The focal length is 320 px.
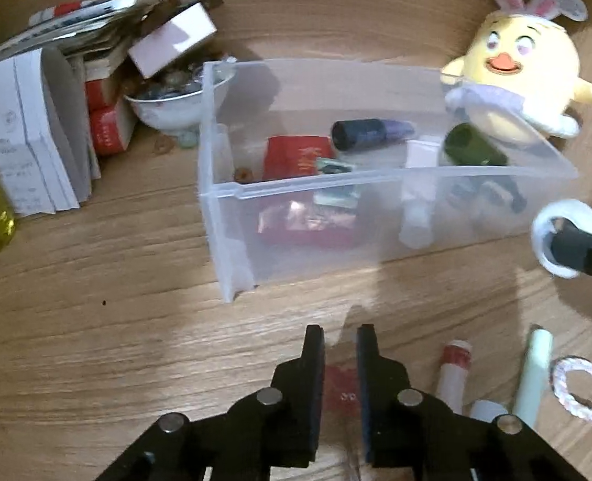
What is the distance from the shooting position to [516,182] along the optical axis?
0.16 meters

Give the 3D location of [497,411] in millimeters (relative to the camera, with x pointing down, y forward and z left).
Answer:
(87, 122, -99)

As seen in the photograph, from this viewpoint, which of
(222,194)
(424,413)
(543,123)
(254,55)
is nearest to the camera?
(424,413)

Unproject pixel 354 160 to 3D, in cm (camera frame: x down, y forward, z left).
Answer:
(-7.0, 26.8, -4.9)

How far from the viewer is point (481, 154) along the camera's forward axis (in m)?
0.24

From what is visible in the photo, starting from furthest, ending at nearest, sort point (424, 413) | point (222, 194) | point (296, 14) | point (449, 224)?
point (296, 14) > point (449, 224) > point (222, 194) > point (424, 413)

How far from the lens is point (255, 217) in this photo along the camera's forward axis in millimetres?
134

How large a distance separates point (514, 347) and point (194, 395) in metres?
0.19

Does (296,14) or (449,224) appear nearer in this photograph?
(449,224)

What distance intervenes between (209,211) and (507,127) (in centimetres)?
26.6

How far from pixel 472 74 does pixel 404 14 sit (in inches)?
4.39

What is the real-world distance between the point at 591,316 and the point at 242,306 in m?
0.26

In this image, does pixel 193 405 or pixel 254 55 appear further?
pixel 254 55

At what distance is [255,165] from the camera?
255mm

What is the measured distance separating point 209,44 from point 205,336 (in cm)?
29.3

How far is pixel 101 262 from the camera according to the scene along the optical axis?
188 mm

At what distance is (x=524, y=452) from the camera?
0.148 ft

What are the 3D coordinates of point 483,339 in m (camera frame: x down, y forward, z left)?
(0.059, 0.163, -0.111)

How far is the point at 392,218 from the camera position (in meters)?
0.16

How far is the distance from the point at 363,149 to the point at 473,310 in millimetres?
164

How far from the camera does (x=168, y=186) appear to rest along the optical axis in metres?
0.24

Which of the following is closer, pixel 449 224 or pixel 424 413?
pixel 424 413

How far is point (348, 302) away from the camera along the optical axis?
0.18 meters
